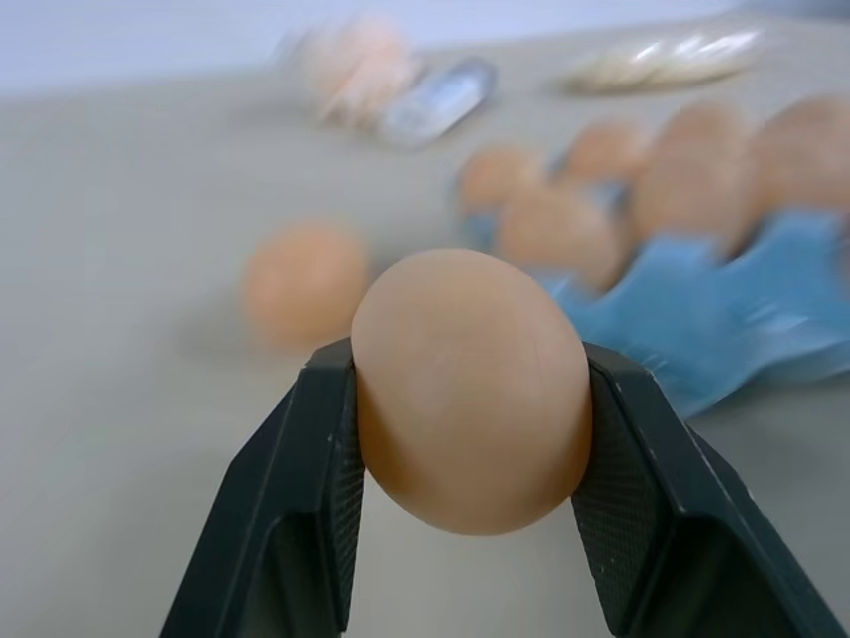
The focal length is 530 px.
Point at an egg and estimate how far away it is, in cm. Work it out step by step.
Location: (470, 362)
Edge pixels: (357, 401), (587, 381)
Size in the image = √((587 - 357)² + (401 - 381)²) = 231 px
Real size ≈ 3.5 cm
Depth = focal length × real size / size in the image = 530 × 3.5 / 231 = 8.0 cm
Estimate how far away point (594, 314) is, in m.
0.158
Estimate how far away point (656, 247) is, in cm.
15.7
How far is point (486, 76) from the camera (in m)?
0.420
